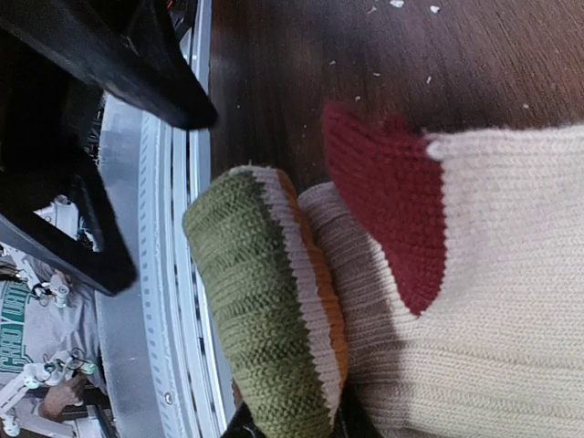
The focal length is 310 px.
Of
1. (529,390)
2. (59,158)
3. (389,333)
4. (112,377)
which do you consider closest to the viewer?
(529,390)

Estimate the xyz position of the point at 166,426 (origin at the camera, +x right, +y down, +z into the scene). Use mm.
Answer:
(-113, 183, 212)

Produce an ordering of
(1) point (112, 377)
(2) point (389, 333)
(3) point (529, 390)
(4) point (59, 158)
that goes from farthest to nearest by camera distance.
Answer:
(1) point (112, 377), (4) point (59, 158), (2) point (389, 333), (3) point (529, 390)

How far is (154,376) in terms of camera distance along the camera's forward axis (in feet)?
0.740

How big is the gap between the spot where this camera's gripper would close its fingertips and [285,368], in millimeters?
41

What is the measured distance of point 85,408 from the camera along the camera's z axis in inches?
28.17

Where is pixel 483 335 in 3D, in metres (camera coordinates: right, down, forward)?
(0.042, 0.027, 0.058)

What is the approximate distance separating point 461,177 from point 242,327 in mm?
52

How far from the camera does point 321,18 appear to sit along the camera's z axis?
10.7 centimetres

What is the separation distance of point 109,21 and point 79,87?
0.127 ft

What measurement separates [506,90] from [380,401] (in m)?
0.089

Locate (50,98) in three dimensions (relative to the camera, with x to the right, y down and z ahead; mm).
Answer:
(-98, -47, 90)

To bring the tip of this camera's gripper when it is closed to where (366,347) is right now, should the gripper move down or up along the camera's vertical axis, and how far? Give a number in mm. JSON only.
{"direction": "up", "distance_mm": 18}

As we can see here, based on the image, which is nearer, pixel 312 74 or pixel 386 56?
pixel 386 56

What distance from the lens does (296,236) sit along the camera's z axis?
0.233 feet

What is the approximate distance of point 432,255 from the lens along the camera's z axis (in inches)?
1.93

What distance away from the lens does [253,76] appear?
14.0 centimetres

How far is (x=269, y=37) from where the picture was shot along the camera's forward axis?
5.23 inches

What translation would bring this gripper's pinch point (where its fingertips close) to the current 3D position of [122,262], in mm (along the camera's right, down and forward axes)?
(-61, -39, 3)

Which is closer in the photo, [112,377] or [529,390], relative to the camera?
[529,390]

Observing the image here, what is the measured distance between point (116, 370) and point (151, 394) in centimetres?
22.3

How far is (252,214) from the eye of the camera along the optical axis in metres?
0.069

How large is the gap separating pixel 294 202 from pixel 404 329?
4.4cm

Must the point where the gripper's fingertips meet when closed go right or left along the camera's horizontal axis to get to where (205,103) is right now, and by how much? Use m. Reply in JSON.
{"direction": "left", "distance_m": 0.022}

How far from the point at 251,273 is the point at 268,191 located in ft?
0.064

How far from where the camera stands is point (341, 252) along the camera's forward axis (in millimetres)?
86

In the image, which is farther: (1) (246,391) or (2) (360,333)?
(2) (360,333)
